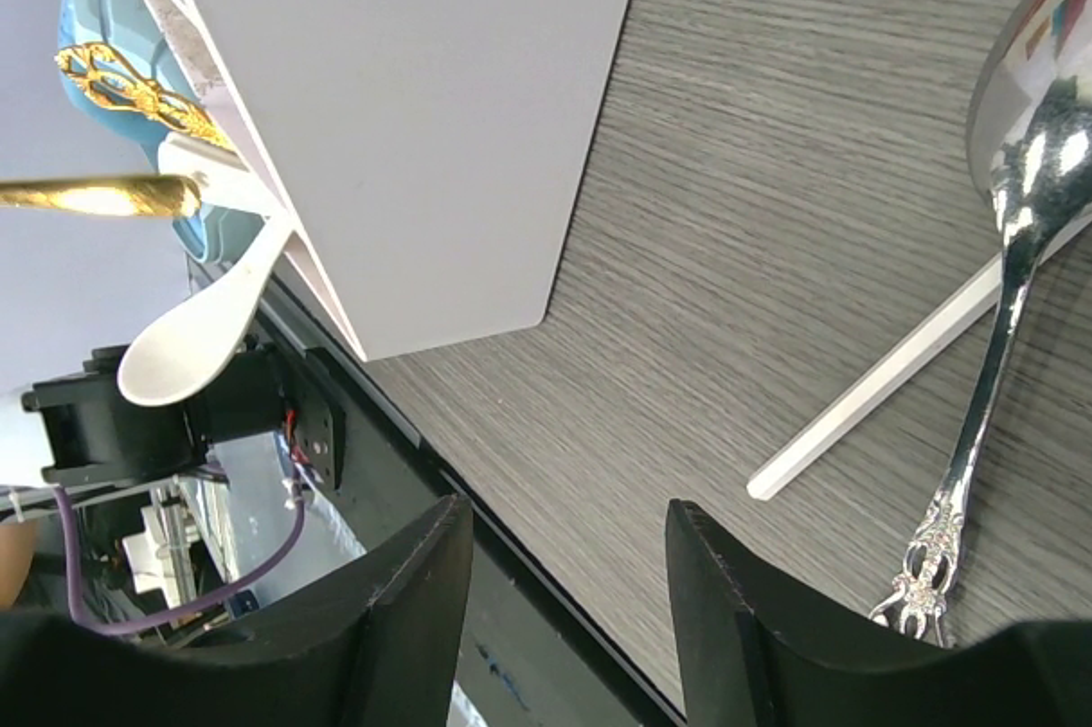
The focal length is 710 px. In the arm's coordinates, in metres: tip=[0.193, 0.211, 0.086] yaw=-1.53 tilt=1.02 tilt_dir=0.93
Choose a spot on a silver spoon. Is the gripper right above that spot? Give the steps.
Silver spoon: pixel (1056, 117)
Spot straight below the gripper: (779, 441)
Gap right in the picture ≈ 0.058 m
Gap up in the picture ≈ 0.077 m
Picture right, in the arm's axes = (cos(yaw), sin(yaw)) = (cos(-1.53), sin(-1.53)) = (0.041, -0.999)
Picture up, in the arm's axes = (-sin(yaw), cos(yaw)) = (0.999, 0.041)
Move = gap right × picture right + gap up × picture up = 0.058 × (0.041, -0.999) + 0.077 × (0.999, 0.041) = (0.079, -0.055) m
Goal = tip + move = (0.193, 0.211) + (0.079, -0.055) = (0.272, 0.156) m
Distance to move = √(0.079² + (-0.055)²) = 0.096 m
Lined up (within 0.02 m)? 0.096 ≥ 0.02, so no
